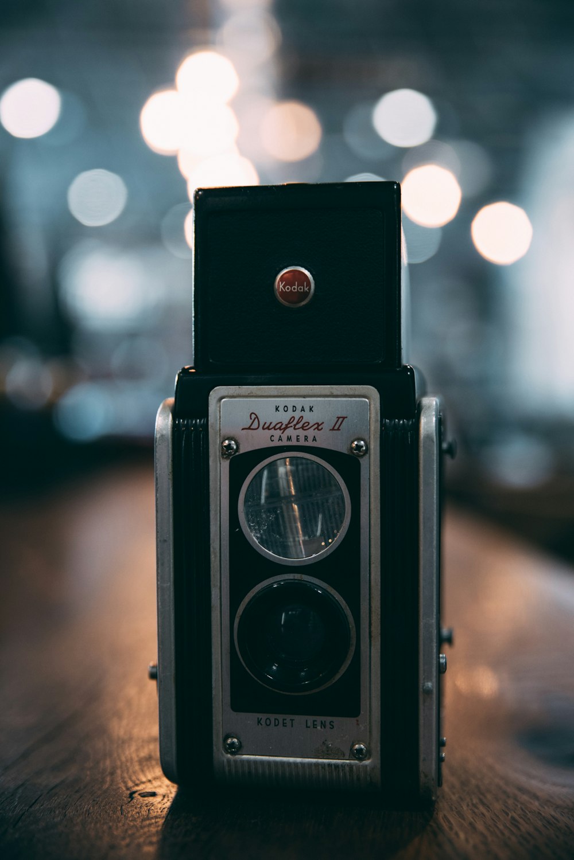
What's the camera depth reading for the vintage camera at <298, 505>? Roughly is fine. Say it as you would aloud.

Thirty-two centimetres

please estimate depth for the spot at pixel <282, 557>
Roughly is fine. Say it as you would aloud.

Thirty-two centimetres

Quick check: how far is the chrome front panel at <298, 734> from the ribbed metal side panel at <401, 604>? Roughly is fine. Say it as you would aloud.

Four centimetres

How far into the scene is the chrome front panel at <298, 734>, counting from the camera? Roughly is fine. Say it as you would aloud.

Thirty-two centimetres

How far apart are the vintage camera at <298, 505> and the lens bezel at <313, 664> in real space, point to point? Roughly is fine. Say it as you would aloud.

Four centimetres

